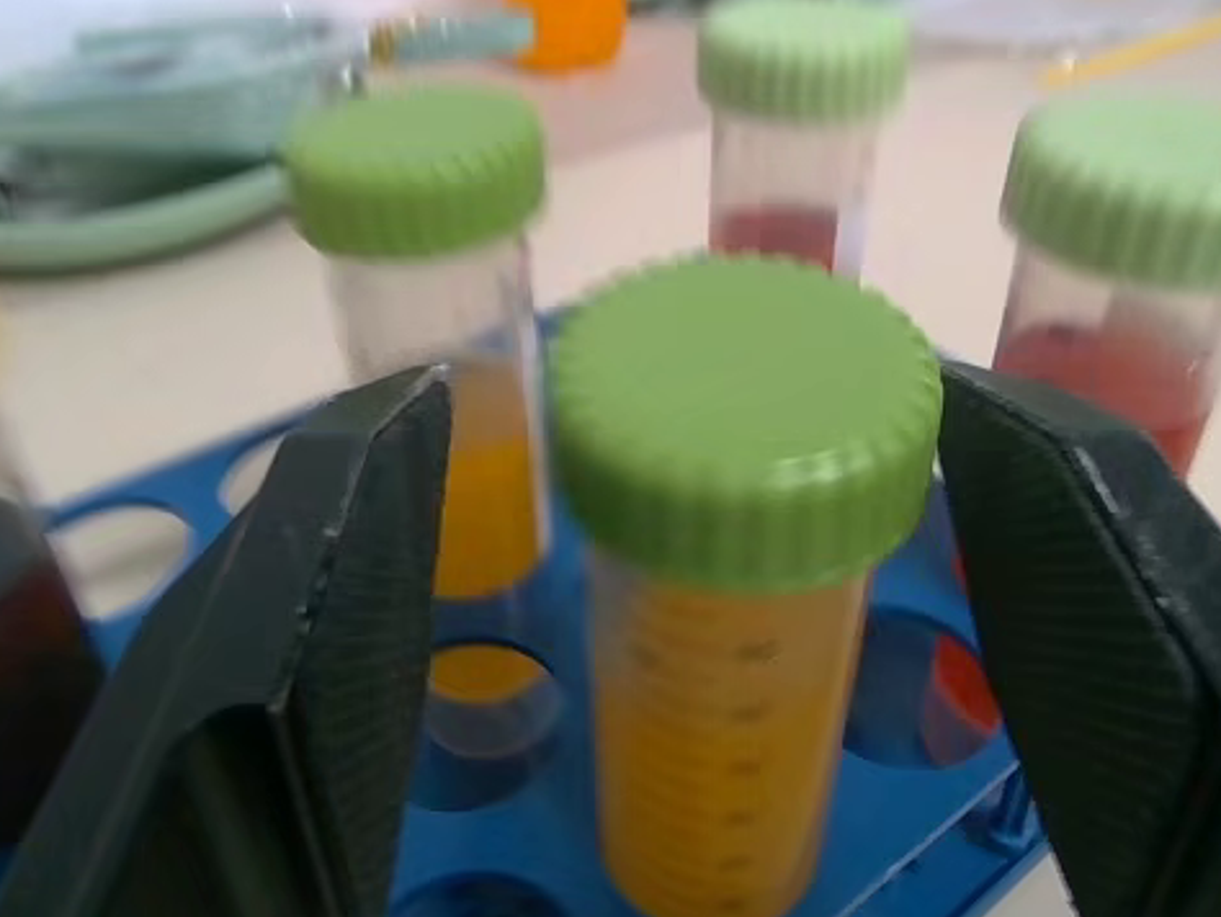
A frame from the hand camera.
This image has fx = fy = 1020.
Q: What is the distance between the camera and the green cap near [745, 403]?
A. 8 centimetres B. 24 centimetres C. 42 centimetres D. 14 centimetres
A: A. 8 centimetres
Q: gripper aperture needed for the green cap near [745, 403]? Round it.
A: 3 centimetres
